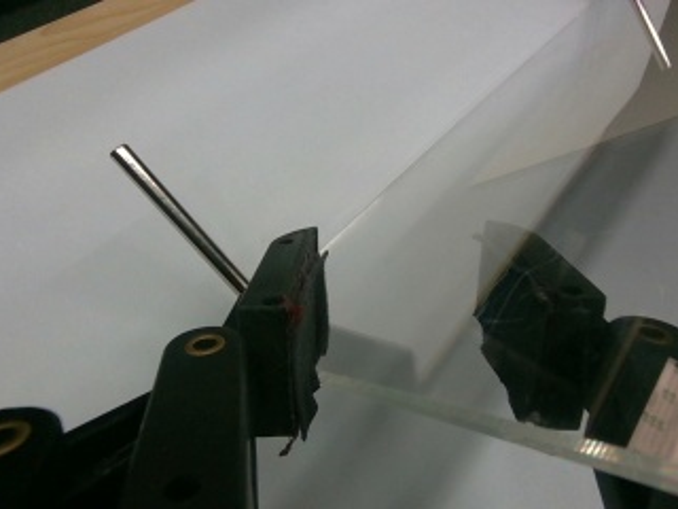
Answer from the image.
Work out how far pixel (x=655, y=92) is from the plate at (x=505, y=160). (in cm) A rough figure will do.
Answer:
approx. 11 centimetres
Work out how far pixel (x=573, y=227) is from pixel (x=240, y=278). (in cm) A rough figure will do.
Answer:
approx. 14 centimetres
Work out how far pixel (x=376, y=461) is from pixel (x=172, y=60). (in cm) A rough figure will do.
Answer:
approx. 22 centimetres
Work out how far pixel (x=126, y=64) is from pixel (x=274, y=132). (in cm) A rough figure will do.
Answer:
approx. 10 centimetres
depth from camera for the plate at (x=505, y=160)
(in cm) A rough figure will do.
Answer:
approx. 21 centimetres
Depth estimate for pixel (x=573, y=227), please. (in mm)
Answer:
approx. 186 millimetres
